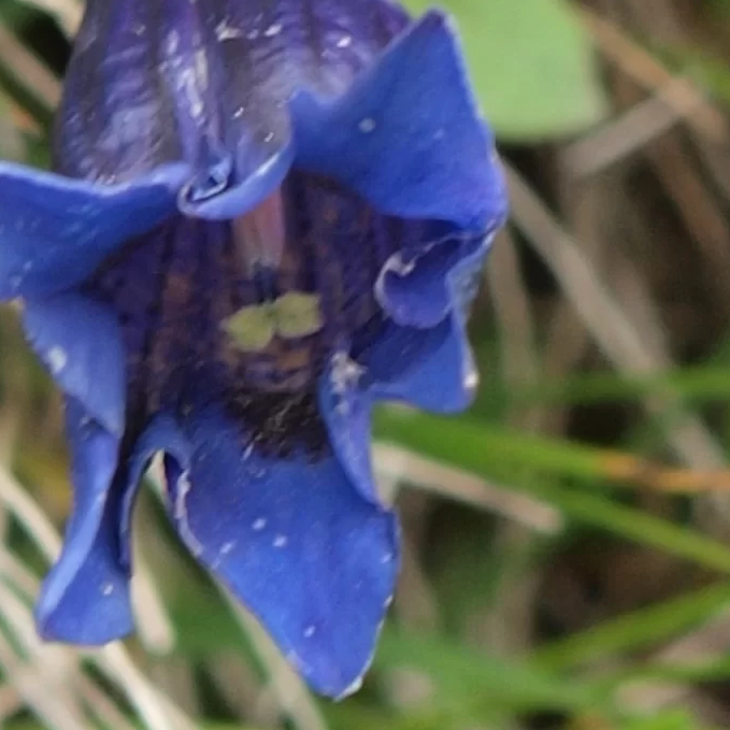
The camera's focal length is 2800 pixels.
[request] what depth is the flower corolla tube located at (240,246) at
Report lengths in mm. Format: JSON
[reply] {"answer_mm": 142}
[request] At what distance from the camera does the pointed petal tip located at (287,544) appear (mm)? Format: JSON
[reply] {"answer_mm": 138}
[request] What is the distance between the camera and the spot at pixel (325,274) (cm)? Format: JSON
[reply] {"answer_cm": 14.2}
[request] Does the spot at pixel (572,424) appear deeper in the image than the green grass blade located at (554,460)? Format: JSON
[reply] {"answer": true}
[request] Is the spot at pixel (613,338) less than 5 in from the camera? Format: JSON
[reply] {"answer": false}
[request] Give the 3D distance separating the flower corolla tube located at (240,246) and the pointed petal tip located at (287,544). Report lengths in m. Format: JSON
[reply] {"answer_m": 0.015}
